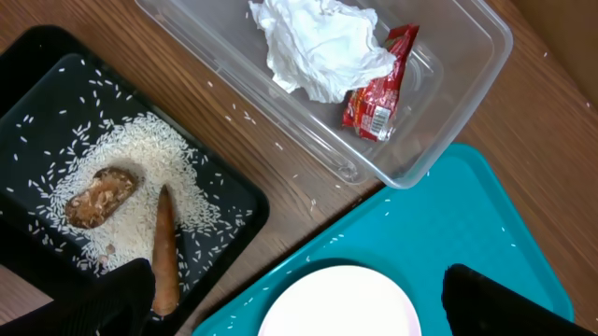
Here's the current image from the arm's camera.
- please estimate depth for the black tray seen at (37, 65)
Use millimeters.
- 287 millimeters
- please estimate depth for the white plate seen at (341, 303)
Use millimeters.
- 339 millimeters
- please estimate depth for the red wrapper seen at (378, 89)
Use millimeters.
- 330 millimeters
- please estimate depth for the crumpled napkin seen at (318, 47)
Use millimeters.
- 300 millimeters
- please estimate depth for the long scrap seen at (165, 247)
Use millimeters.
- 294 millimeters
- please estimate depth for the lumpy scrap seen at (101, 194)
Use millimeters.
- 279 millimeters
